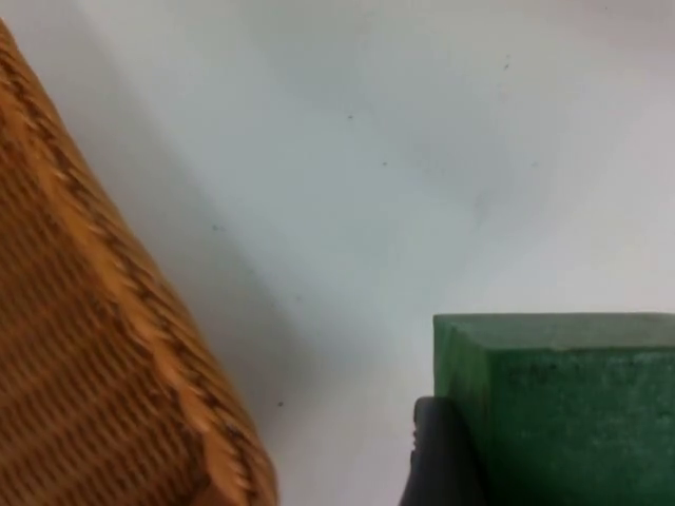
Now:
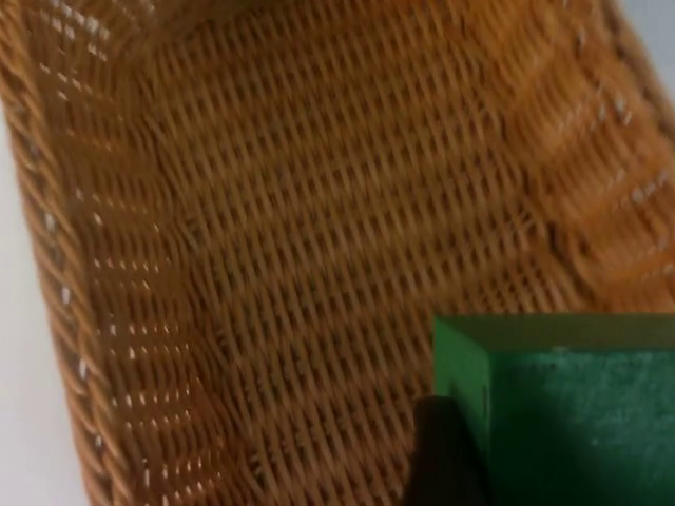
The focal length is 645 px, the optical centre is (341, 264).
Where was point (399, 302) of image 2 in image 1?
[8, 392]
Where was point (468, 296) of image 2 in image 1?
[60, 375]
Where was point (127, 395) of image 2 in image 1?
out of view
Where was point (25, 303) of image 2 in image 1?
out of view
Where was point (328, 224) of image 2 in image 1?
out of view
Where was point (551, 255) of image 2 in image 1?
[117, 327]
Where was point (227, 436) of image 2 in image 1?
out of view
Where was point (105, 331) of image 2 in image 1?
out of view
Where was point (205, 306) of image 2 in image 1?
out of view
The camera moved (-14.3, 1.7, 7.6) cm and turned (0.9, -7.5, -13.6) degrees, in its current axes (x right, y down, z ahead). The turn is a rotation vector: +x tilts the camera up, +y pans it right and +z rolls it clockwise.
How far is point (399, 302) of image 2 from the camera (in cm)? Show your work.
Match in image 1: (8, 392)
Lens distortion: small
Without the rotation = (8, 392) rotated by (-0.9, 7.5, 13.6) degrees = (87, 327)
Parallax in x = 87 − 399 = -312 px
Pixels from centre = 87 − 341 = -254 px
Depth = (focal length × move right − pixels from centre × move ahead) / parallax = (645 × (-14.3) − (-254) × 7.6) / (-312) = (-9223.5 − (-1930.4)) / (-312) = -7293.1 / (-312) = 23.4 cm
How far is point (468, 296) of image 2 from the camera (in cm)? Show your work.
Match in image 1: (60, 375)
Lens distortion: small
Without the rotation = (60, 375) rotated by (-0.9, 7.5, 13.6) degrees = (136, 323)
Parallax in x = 136 − 468 = -332 px
Pixels from centre = 136 − 341 = -205 px
Depth = (focal length × move right − pixels from centre × move ahead) / parallax = (645 × (-14.3) − (-205) × 7.6) / (-332) = (-9223.5 − (-1558)) / (-332) = -7665.5 / (-332) = 23.1 cm
